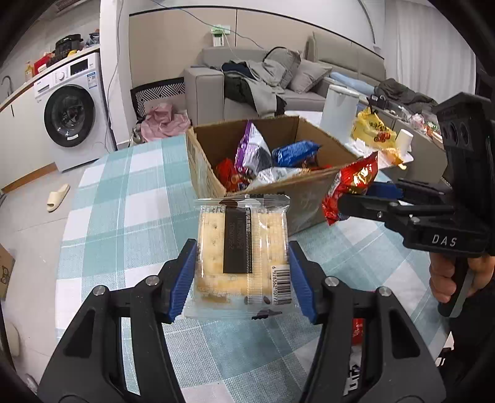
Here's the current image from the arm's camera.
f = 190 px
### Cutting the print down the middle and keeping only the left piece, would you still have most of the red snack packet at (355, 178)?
no

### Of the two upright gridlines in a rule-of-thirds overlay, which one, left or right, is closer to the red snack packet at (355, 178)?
right

